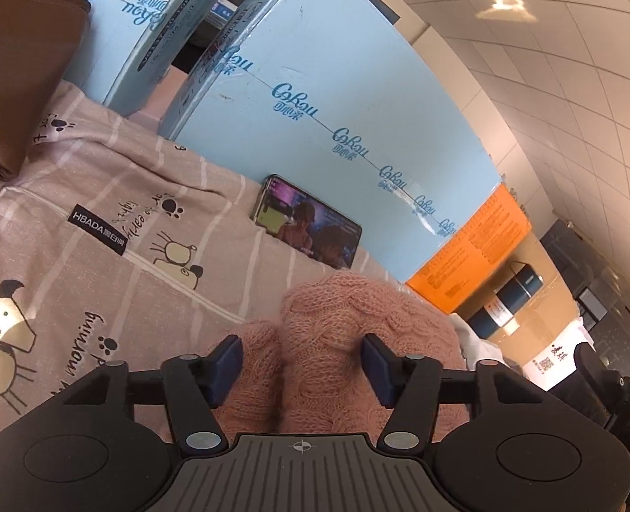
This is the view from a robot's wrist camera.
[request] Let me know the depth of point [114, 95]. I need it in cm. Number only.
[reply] 26.6
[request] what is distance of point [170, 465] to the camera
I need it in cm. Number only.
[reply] 5.0
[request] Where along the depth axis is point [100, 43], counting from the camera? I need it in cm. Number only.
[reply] 22.8
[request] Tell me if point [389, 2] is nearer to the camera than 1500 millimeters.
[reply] Nope
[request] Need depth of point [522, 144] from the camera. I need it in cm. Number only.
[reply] 429.9
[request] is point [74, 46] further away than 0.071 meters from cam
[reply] Yep
